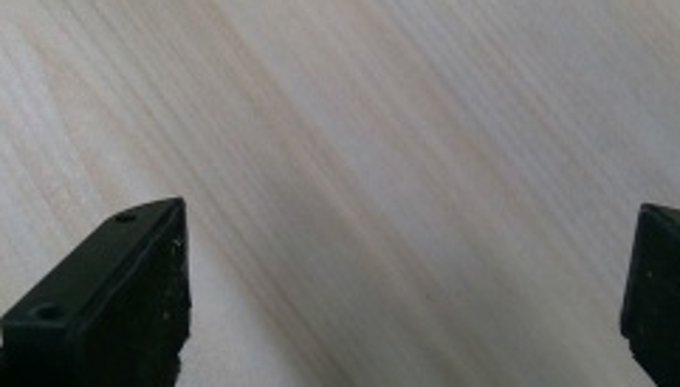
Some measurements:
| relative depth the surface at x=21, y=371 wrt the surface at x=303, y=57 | -8.2cm. |
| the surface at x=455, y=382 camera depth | 14.2cm. |
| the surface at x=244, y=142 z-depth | 14.6cm. |
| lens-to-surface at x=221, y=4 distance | 14.6cm. |
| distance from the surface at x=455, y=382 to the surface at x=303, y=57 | 8.5cm. |
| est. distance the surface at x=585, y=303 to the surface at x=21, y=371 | 12.0cm. |
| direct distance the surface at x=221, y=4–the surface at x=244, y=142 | 3.3cm. |
